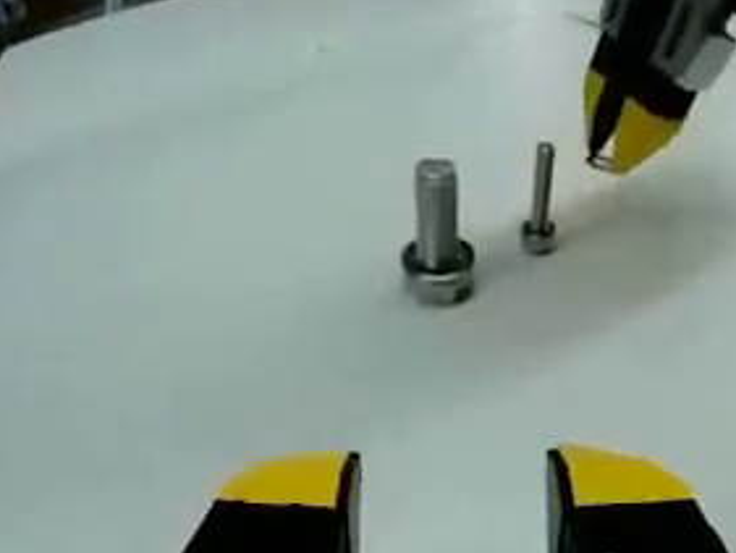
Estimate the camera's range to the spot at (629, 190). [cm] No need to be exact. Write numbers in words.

thirty-three centimetres

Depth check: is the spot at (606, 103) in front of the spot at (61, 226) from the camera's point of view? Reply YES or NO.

YES

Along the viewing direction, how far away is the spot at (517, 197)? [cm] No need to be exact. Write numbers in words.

thirty-three centimetres

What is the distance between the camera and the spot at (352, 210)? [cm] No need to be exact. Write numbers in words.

thirty-four centimetres

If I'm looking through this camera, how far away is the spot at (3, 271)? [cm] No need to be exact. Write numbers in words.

thirty-two centimetres

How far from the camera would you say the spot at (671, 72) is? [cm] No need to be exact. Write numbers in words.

twenty-two centimetres

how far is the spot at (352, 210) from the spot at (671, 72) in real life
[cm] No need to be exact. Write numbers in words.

twenty centimetres

